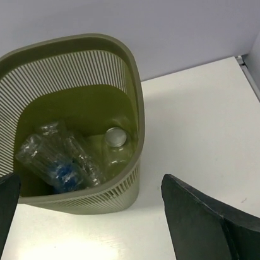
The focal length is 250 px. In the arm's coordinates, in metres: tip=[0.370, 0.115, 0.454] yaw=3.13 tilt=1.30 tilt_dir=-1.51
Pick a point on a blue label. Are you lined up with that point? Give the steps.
Blue label: pixel (57, 167)
Where the gripper would land if lowered straight down: (145, 237)
Gap right in the picture ≈ -0.157 m
Gap up in the picture ≈ 0.125 m
Picture right, in the arm's axes = (cos(yaw), sin(yaw)) = (cos(3.13), sin(3.13)) = (-1.000, 0.012)
Picture up, in the arm's axes = (-sin(yaw), cos(yaw)) = (-0.012, -1.000)
Move = gap right × picture right + gap up × picture up = -0.157 × (-1.000, 0.012) + 0.125 × (-0.012, -1.000) = (0.155, -0.127) m
Target = tip + move = (0.370, 0.115) + (0.155, -0.127) = (0.525, -0.012) m
Length of the move = √(0.155² + (-0.127)²) = 0.200 m
Lined up (within 0.02 m)? 0.200 ≥ 0.02, so no
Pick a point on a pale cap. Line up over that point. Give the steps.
Pale cap: pixel (113, 137)
Where the gripper would land if lowered straight down: (145, 237)
Gap right in the picture ≈ -0.056 m
Gap up in the picture ≈ 0.222 m
Picture right, in the arm's axes = (cos(yaw), sin(yaw)) = (cos(3.13), sin(3.13)) = (-1.000, 0.012)
Picture up, in the arm's axes = (-sin(yaw), cos(yaw)) = (-0.012, -1.000)
Move = gap right × picture right + gap up × picture up = -0.056 × (-1.000, 0.012) + 0.222 × (-0.012, -1.000) = (0.053, -0.223) m
Target = tip + move = (0.370, 0.115) + (0.053, -0.223) = (0.423, -0.108) m
Length of the move = √(0.053² + (-0.223)²) = 0.229 m
Lined up before moving (within 0.02 m)? 0.229 ≥ 0.02, so no
